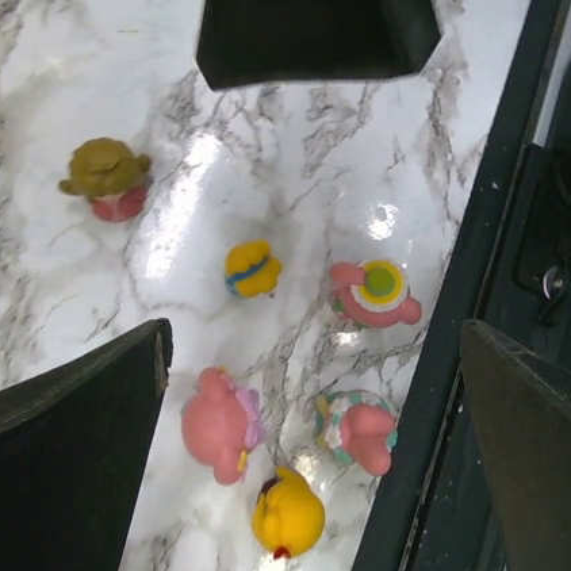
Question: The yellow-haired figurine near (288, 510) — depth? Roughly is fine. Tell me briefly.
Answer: About 27 centimetres.

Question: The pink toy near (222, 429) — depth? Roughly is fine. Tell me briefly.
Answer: About 26 centimetres.

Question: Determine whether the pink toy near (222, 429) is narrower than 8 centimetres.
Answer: yes

